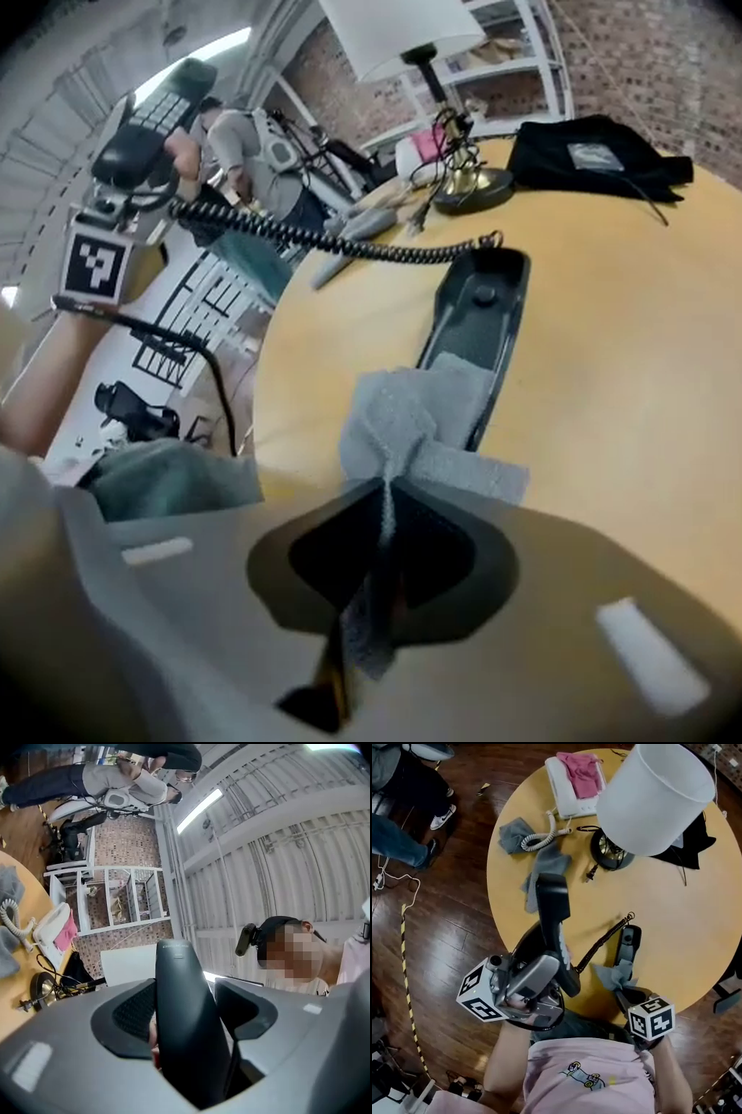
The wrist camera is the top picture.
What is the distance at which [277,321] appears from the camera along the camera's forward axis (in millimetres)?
366

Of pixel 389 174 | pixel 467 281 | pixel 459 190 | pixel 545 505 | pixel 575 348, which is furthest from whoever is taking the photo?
pixel 389 174

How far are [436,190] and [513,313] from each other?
0.263 m

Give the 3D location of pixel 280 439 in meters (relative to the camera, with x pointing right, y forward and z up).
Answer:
(-0.100, 0.225, -0.075)

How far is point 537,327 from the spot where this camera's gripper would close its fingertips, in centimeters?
15.3

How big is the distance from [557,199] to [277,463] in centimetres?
45.9

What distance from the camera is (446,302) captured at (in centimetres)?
16.6

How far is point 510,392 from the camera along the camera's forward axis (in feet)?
0.420

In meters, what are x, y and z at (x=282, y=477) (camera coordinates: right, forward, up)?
(-0.088, 0.197, -0.105)

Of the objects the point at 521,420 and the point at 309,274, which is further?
the point at 309,274

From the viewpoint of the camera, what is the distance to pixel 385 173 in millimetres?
1570

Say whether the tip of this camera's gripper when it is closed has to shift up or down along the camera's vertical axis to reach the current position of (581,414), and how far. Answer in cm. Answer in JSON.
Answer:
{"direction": "up", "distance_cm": 2.7}

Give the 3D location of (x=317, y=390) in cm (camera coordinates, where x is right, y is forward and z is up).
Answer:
(-5.6, 22.7, -2.1)

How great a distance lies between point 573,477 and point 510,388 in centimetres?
6.9

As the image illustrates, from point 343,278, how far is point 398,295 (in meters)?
0.117

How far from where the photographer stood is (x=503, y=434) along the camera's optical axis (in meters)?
0.120

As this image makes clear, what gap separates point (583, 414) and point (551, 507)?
0.059 m

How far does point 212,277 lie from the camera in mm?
1798

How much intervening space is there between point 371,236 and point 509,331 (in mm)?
285

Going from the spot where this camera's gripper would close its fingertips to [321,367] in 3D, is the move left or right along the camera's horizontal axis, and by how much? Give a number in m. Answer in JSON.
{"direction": "left", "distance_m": 0.058}

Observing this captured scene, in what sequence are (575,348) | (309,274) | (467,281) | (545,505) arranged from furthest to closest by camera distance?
(309,274) → (467,281) → (575,348) → (545,505)

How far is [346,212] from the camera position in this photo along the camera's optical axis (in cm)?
37.8

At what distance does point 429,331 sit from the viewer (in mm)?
187

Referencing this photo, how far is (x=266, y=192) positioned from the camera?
922 millimetres

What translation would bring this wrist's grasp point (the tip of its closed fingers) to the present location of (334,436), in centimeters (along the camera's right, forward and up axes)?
(-3.5, 8.2, -0.4)

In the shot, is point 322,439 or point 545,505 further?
point 322,439

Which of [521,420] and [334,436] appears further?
[334,436]
